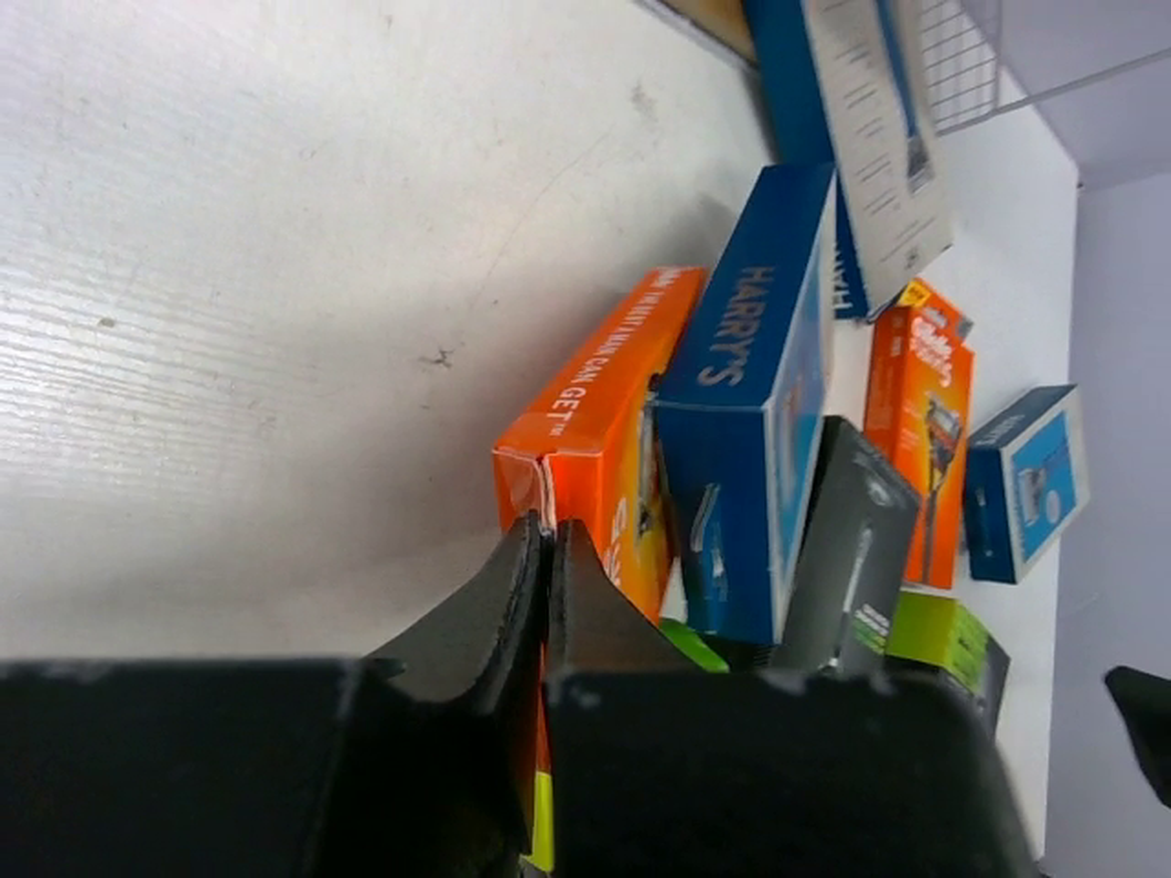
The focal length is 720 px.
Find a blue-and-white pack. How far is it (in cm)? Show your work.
Position in the image: (1027, 483)
Edges: (1015, 402), (1033, 564)
Size in the image = sqrt((1033 - 1015)**2 + (564 - 402)**2) = 163 px
Actual size ~ 13.8 cm
Distance = focal length * actual size / size in the image = 720 * 13.8 / 163 = 61.0 cm
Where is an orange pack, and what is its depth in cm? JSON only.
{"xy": [921, 361], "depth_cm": 47.0}
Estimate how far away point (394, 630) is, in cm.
25.8
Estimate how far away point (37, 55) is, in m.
0.194
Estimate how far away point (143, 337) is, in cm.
20.9
